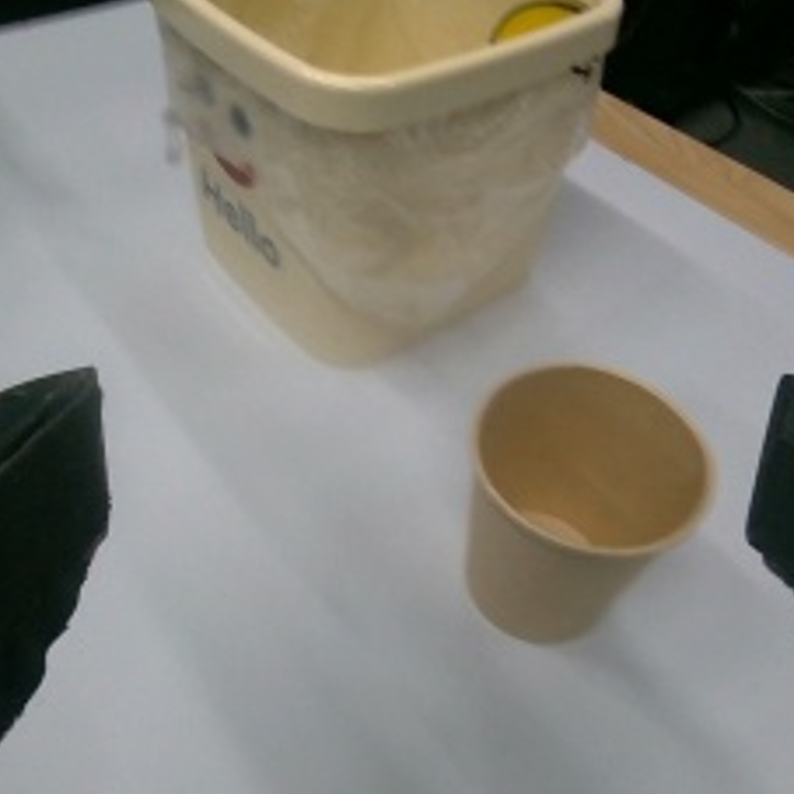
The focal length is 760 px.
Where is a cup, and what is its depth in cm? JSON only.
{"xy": [592, 491], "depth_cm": 28.7}
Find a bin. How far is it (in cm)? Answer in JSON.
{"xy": [407, 159], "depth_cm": 27.3}
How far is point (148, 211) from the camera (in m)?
0.437
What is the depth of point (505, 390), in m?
0.253
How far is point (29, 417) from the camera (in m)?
0.073
